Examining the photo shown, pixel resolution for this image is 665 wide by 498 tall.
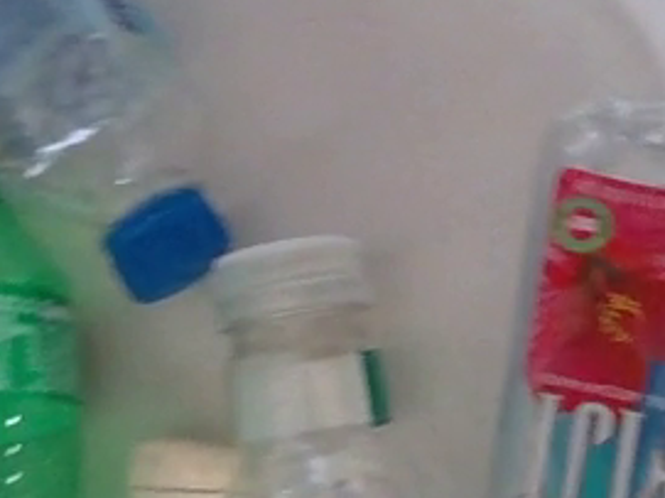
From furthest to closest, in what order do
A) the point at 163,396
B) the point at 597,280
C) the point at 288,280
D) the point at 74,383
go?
the point at 163,396
the point at 74,383
the point at 288,280
the point at 597,280

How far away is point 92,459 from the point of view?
288 mm

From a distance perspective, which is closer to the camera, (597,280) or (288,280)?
(597,280)

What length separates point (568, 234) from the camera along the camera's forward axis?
0.698 feet

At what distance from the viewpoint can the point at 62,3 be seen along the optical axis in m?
0.252

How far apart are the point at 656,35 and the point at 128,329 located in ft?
0.575

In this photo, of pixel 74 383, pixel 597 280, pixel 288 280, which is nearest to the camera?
pixel 597 280

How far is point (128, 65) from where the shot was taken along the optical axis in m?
0.258

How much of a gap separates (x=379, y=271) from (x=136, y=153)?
76mm

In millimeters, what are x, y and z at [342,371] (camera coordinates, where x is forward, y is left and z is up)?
(237, -2, -29)

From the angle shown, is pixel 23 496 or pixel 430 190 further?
pixel 430 190

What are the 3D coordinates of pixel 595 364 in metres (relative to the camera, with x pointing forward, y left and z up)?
(0.209, -0.056, -0.024)

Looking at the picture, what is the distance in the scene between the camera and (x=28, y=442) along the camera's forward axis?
0.251 meters

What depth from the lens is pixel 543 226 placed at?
21.6 cm

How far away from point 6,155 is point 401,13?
0.120 metres

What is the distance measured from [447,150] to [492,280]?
3.9 cm

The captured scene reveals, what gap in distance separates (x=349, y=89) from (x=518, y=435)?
0.384 feet

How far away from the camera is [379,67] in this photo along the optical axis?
281 mm

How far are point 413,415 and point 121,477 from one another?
3.40 inches

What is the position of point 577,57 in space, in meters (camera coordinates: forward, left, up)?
(0.266, -0.068, 0.054)

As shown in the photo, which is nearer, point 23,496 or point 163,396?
point 23,496

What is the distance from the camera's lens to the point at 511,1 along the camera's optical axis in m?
0.272

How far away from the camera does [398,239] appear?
0.906 feet
